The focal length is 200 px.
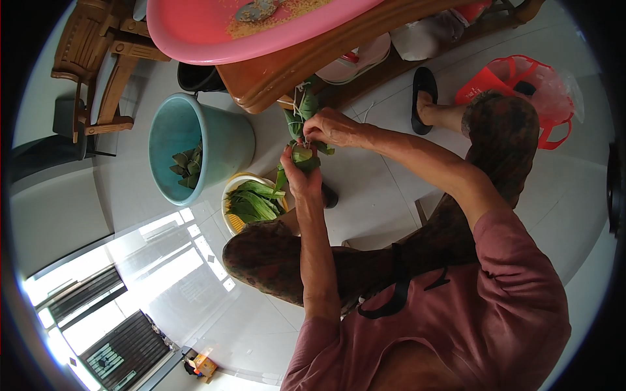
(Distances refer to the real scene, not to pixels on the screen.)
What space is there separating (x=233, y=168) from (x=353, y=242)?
1.680ft

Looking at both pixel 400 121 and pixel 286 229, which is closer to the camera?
pixel 286 229

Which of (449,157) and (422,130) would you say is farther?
(422,130)

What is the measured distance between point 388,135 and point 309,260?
256 mm

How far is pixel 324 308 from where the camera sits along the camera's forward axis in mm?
304

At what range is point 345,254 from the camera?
42.0cm

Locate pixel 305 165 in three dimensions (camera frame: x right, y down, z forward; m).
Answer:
(-0.021, -0.044, 0.387)

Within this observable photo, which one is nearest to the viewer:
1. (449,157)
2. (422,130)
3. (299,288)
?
(449,157)

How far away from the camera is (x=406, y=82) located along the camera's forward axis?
0.54 meters

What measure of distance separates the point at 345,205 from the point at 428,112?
0.42 meters

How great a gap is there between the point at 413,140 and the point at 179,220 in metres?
5.21

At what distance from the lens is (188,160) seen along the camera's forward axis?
58.5 centimetres

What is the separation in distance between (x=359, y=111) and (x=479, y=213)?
53.6 cm

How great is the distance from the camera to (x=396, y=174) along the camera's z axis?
0.64 meters

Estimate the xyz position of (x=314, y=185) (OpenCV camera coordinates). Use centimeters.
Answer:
(-0.5, -0.6, 38.2)

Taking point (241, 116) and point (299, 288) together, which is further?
point (241, 116)

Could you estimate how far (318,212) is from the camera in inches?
14.87

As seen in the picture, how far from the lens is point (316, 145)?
1.394 feet

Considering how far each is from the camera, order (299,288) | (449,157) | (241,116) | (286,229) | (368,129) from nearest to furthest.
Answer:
(449,157)
(368,129)
(299,288)
(286,229)
(241,116)

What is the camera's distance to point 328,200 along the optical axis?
650mm

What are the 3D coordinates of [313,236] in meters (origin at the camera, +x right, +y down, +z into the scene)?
(-0.005, 0.089, 0.365)

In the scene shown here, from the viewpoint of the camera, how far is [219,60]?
146 millimetres

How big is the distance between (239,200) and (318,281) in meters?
0.54
